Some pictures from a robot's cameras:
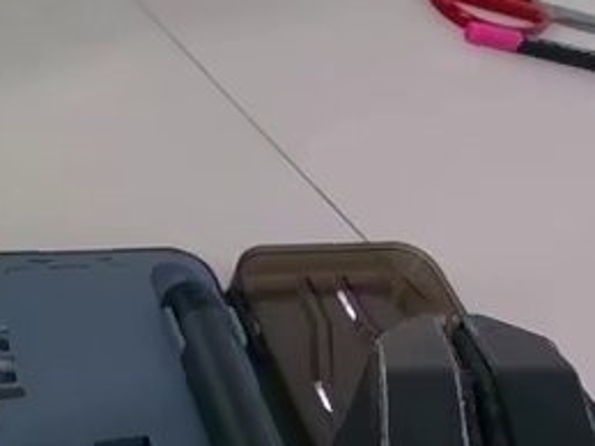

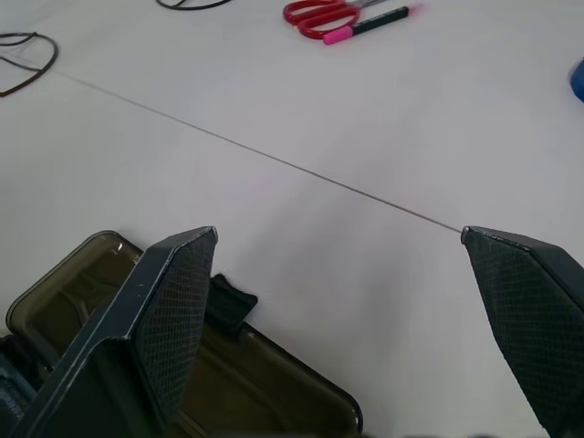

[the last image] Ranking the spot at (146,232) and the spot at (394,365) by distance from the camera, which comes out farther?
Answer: The spot at (146,232).
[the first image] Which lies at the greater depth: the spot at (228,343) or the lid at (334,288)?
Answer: The lid at (334,288).
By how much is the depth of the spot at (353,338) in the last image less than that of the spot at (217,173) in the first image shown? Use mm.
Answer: 153 mm.
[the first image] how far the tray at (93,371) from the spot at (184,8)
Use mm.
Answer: 242 mm.
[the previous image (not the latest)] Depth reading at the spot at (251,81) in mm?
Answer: 412 mm.
